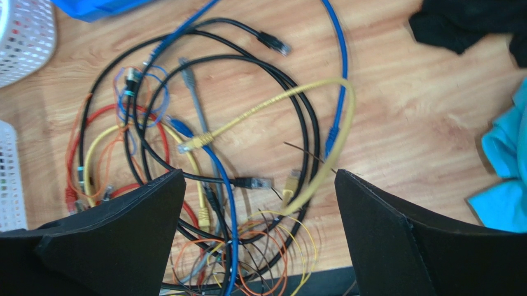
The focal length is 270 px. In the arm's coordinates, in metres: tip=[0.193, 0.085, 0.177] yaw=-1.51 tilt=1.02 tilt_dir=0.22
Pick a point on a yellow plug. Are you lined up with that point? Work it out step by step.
Yellow plug: at (291, 181)
Spot straight below the gripper: (296, 177)
Error right in the image ≈ -0.005 m
Error up in the image ≈ -0.005 m
Image right, in the arm's axes = (cos(yaw), sin(yaw)) = (cos(-1.51), sin(-1.51)) = (0.061, -0.998)
Image up, in the arm's axes = (-sin(yaw), cos(yaw)) = (0.998, 0.061)
Move = error right * image right + error up * image up = -0.005 * (0.061, -0.998) + (-0.005) * (0.998, 0.061) = (-0.005, 0.005) m
Target = tip + move = (0.193, 0.085) + (-0.005, 0.005) = (0.188, 0.090) m
Distance to move = sqrt((-0.005)^2 + 0.005^2) = 0.007 m
Lined up (within 0.02 m)? 0.007 < 0.02, so yes
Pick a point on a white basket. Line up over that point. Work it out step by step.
White basket: at (28, 38)
Spot straight below the gripper: (296, 177)
Error right in the image ≈ -0.370 m
Error up in the image ≈ 0.198 m
Image right, in the arm's axes = (cos(yaw), sin(yaw)) = (cos(-1.51), sin(-1.51)) = (0.061, -0.998)
Image up, in the arm's axes = (-sin(yaw), cos(yaw)) = (0.998, 0.061)
Move = error right * image right + error up * image up = -0.370 * (0.061, -0.998) + 0.198 * (0.998, 0.061) = (0.175, 0.381) m
Target = tip + move = (0.193, 0.085) + (0.175, 0.381) = (0.368, 0.466) m
Distance to move = sqrt(0.175^2 + 0.381^2) = 0.419 m
Lined up already (within 0.02 m)? 0.419 >= 0.02, so no
